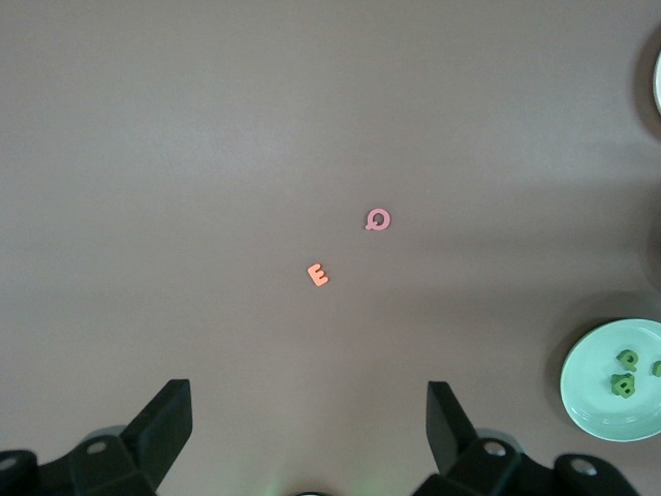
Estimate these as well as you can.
(1) Going by depth from the camera, is the spot at pixel (x=19, y=341) the nearer one relative to the spot at pixel (x=577, y=150)? Yes or no?
Solution: No.
(2) From the camera, how far is the spot at pixel (x=351, y=222)?
Solution: 60.4 centimetres.
(3) distance the spot at pixel (x=188, y=361) and the spot at pixel (x=577, y=150)
Solution: 67.9 centimetres.
(4) How much farther off is the spot at pixel (x=188, y=361) than the spot at pixel (x=169, y=398)?
Solution: 52.2 centimetres.
(5) What is the direct line distance between the spot at pixel (x=568, y=107) and the spot at pixel (x=169, y=398)?
Solution: 63.2 centimetres.
